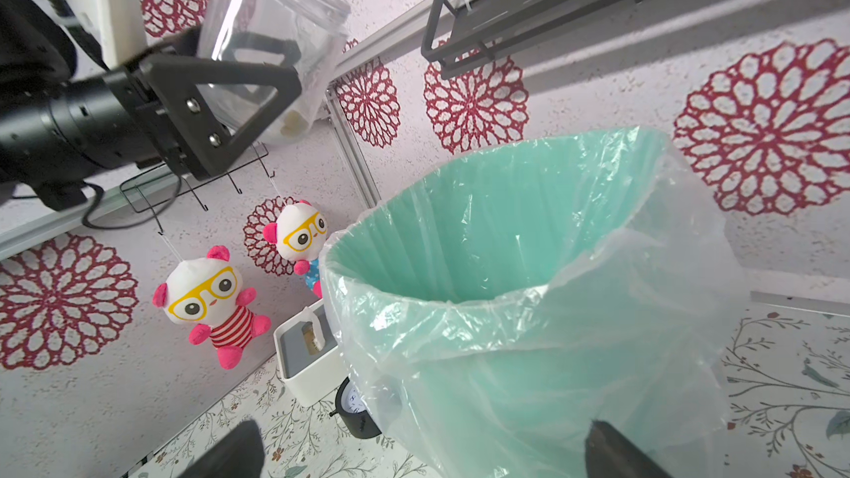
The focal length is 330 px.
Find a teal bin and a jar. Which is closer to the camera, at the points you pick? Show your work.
Teal bin: at (536, 291), depth ≈ 12.6 cm
Jar: at (275, 17), depth ≈ 20.1 cm
Comparison: 12.6 < 20.1
Answer: teal bin
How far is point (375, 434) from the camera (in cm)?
42.6
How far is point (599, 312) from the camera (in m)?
0.126
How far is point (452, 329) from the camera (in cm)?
13.7
